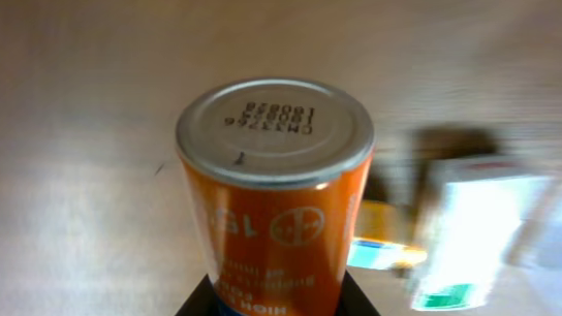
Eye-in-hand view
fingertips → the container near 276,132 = 5.1 cm
